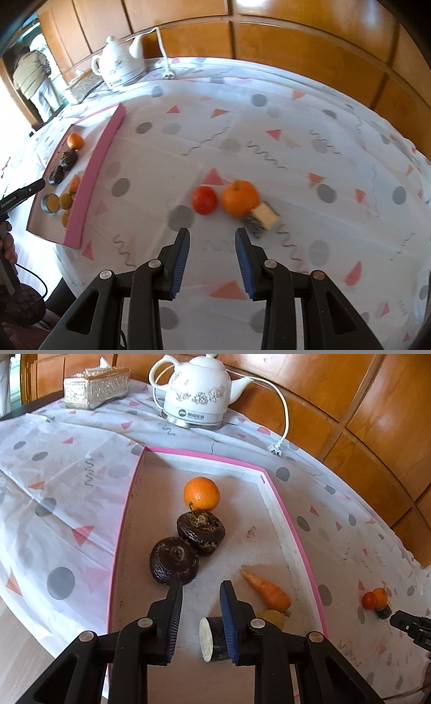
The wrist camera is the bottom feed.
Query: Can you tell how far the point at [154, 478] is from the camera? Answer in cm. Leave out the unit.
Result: 23.9
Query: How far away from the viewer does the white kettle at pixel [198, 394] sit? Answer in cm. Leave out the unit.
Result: 32.7
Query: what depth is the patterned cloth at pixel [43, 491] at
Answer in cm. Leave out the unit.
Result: 17.0
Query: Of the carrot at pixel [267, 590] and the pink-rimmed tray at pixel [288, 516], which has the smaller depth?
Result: carrot
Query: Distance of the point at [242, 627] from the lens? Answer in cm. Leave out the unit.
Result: 7.6
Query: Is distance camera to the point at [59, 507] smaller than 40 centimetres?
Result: Yes
